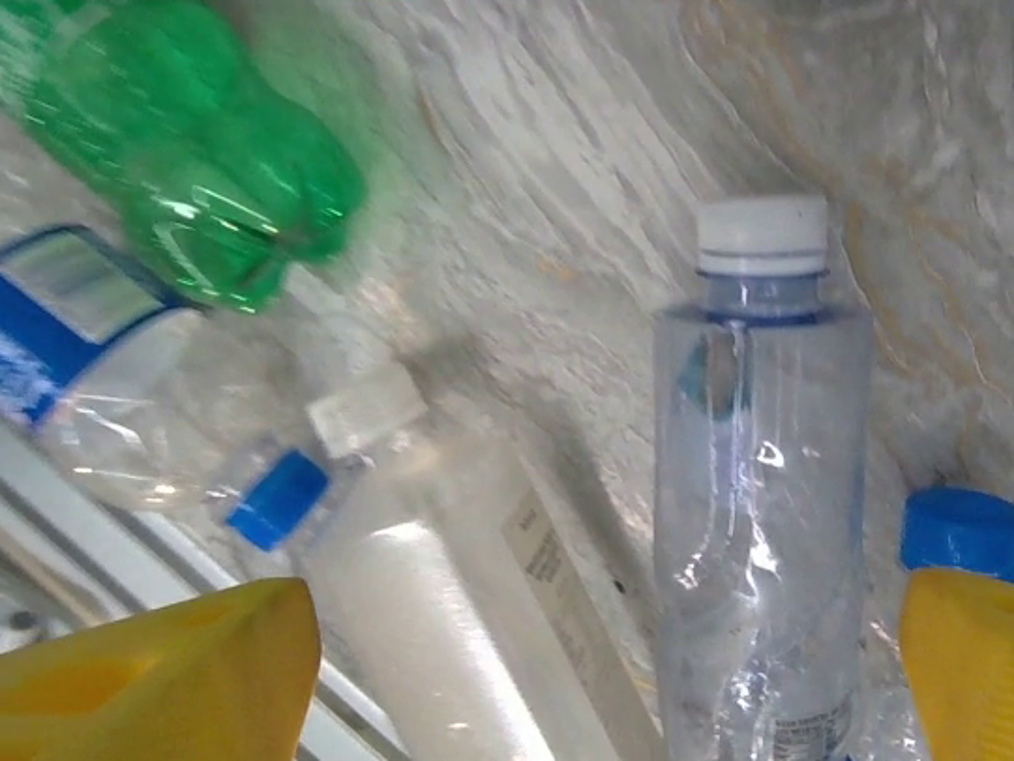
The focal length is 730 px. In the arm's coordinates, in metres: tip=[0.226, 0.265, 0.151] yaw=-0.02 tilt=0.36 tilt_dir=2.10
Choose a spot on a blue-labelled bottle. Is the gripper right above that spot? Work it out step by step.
Blue-labelled bottle: at (760, 364)
Where the gripper would land: (677, 426)
Error right in the picture: about 0.020 m
Error up in the picture: about 0.016 m
Picture right, in the arm's axes = (cos(yaw), sin(yaw)) = (cos(-0.02), sin(-0.02)) = (1.000, -0.020)
Picture up, in the arm's axes = (-sin(yaw), cos(yaw)) = (0.020, 1.000)
Move = error right * picture right + error up * picture up = 0.020 * (1.000, -0.020) + 0.016 * (0.020, 1.000) = (0.020, 0.016) m
Target = tip + move = (0.226, 0.265) + (0.020, 0.016) = (0.246, 0.281) m
Distance to move = sqrt(0.020^2 + 0.016^2) = 0.026 m
Lined up (within 0.02 m)? 0.026 >= 0.02, so no
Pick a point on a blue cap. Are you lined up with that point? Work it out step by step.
Blue cap: at (956, 527)
Where the gripper would land: (677, 426)
Error right in the picture: about 0.070 m
Error up in the picture: about -0.028 m
Picture right, in the arm's axes = (cos(yaw), sin(yaw)) = (cos(-0.02), sin(-0.02)) = (1.000, -0.020)
Picture up, in the arm's axes = (-sin(yaw), cos(yaw)) = (0.020, 1.000)
Move = error right * picture right + error up * picture up = 0.070 * (1.000, -0.020) + (-0.028) * (0.020, 1.000) = (0.069, -0.029) m
Target = tip + move = (0.226, 0.265) + (0.069, -0.029) = (0.295, 0.236) m
Distance to move = sqrt(0.069^2 + (-0.029)^2) = 0.075 m
Lined up (within 0.02 m)? 0.075 >= 0.02, so no
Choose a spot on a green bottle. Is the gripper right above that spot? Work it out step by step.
Green bottle: at (231, 186)
Where the gripper would land: (677, 426)
Error right in the picture: about -0.112 m
Error up in the picture: about 0.061 m
Picture right, in the arm's axes = (cos(yaw), sin(yaw)) = (cos(-0.02), sin(-0.02)) = (1.000, -0.020)
Picture up, in the arm's axes = (-sin(yaw), cos(yaw)) = (0.020, 1.000)
Move = error right * picture right + error up * picture up = -0.112 * (1.000, -0.020) + 0.061 * (0.020, 1.000) = (-0.111, 0.063) m
Target = tip + move = (0.226, 0.265) + (-0.111, 0.063) = (0.115, 0.328) m
Distance to move = sqrt((-0.111)^2 + 0.063^2) = 0.128 m
Lined up (within 0.02 m)? 0.128 >= 0.02, so no
